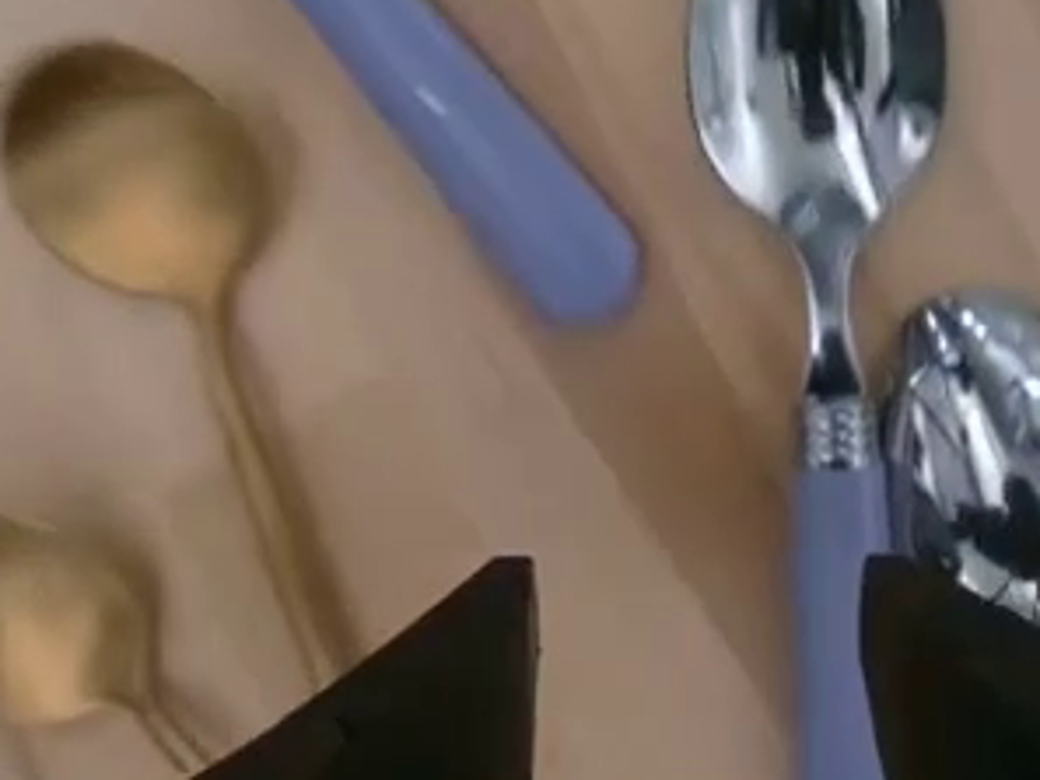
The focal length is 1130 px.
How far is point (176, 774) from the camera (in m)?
0.19
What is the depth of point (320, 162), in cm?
17.3
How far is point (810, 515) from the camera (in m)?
0.16
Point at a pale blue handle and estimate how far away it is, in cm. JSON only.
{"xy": [534, 215], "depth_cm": 16.3}
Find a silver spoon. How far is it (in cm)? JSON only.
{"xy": [1031, 505], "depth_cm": 15.0}
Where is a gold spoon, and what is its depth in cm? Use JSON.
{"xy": [22, 606], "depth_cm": 17.6}
